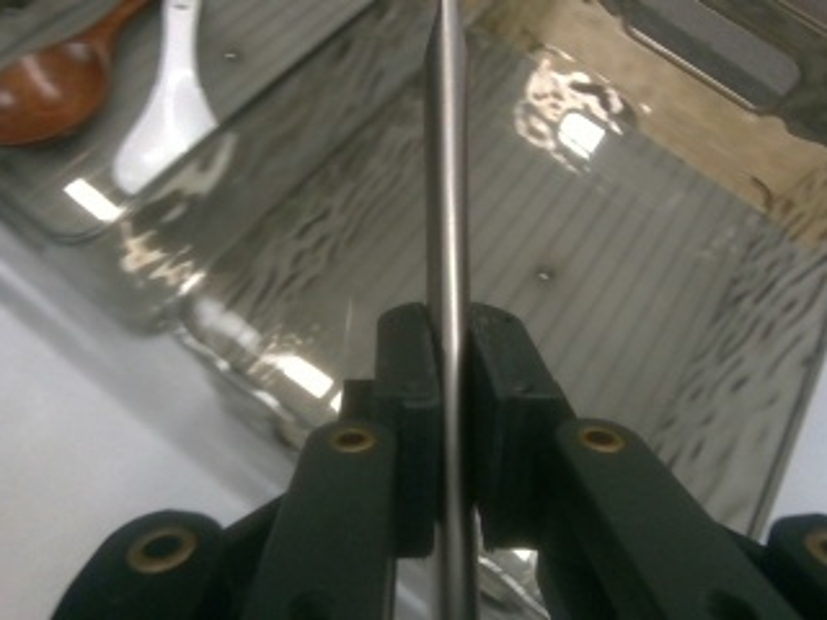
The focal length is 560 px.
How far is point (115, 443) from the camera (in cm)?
19.7
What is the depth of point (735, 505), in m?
0.156
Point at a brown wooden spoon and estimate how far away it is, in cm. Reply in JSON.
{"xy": [42, 96], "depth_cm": 22.1}
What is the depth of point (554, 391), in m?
0.077
